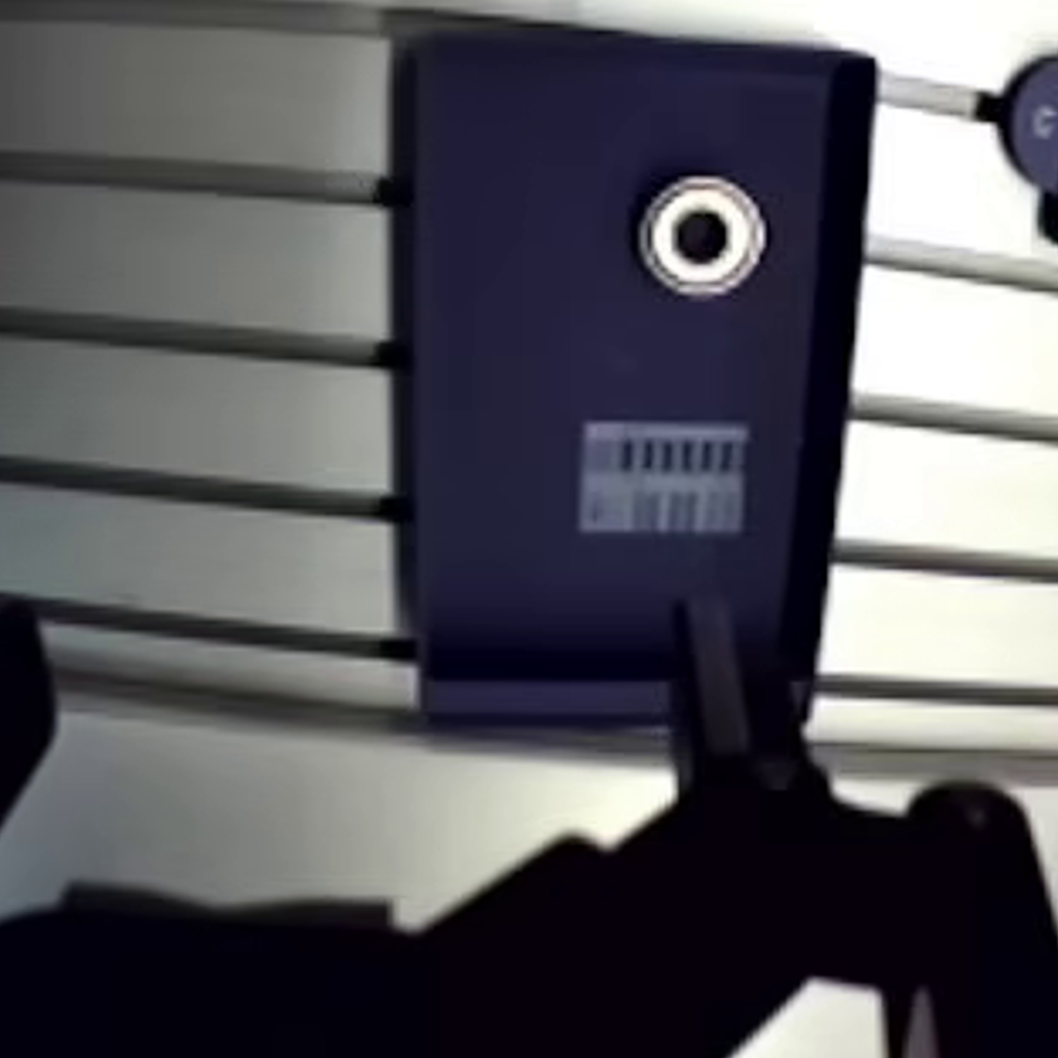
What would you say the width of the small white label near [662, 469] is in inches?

It measures about 1.4 inches.

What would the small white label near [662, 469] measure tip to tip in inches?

I'd put the small white label near [662, 469] at 2.0 inches.

